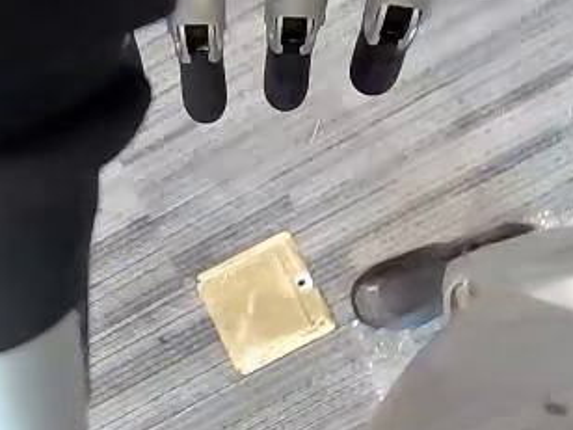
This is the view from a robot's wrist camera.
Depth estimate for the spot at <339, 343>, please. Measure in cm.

around 59.3 cm

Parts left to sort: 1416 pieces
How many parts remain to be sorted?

1416 pieces

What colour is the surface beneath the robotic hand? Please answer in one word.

Grey

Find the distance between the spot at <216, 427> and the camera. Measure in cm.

around 60.7 cm

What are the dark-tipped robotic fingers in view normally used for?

Grasping and handling objects

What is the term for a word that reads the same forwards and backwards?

Such a word is called a palindrome.

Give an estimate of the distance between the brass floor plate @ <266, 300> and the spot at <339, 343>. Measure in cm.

around 8.6 cm

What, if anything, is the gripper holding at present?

Nothing

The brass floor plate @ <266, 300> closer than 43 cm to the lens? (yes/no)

no

